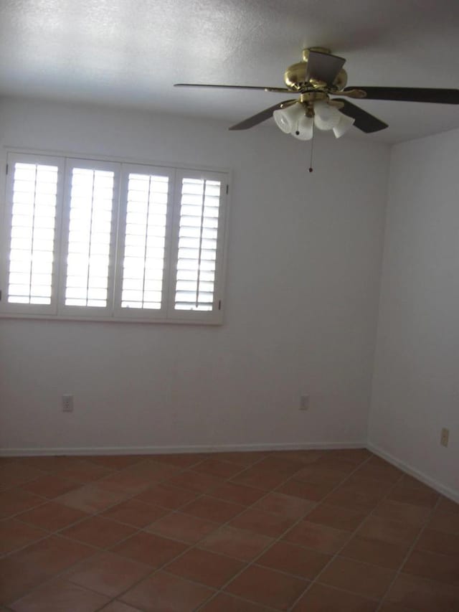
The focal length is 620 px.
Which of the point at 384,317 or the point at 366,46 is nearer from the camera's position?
the point at 366,46

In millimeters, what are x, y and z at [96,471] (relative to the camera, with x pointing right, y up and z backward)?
(-891, -1110, -4129)

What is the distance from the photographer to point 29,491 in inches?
146

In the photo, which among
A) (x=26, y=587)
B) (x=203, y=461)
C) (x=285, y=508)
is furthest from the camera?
(x=203, y=461)

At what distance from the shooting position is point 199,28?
107 inches

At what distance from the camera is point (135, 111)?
14.2 feet

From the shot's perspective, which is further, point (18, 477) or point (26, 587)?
point (18, 477)

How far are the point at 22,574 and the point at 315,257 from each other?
3.04m

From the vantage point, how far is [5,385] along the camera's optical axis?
4.25 metres

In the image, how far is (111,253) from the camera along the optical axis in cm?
435

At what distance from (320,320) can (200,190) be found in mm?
1381

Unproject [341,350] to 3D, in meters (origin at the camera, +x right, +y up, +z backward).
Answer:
(0.90, -0.36, -4.92)

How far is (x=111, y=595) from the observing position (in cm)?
263

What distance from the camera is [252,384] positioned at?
15.5 ft

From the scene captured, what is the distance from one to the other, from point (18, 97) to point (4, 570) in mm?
2947

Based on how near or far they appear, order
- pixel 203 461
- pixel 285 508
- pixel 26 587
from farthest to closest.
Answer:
1. pixel 203 461
2. pixel 285 508
3. pixel 26 587

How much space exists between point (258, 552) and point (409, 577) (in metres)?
0.74

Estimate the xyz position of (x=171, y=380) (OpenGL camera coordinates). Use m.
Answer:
(-0.43, -0.55, -4.57)

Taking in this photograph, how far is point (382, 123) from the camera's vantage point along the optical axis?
272cm

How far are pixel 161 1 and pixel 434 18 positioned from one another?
3.60 ft

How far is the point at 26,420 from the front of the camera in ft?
14.1

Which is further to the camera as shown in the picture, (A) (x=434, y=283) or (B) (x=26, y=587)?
(A) (x=434, y=283)

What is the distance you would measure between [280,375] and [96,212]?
6.07 feet
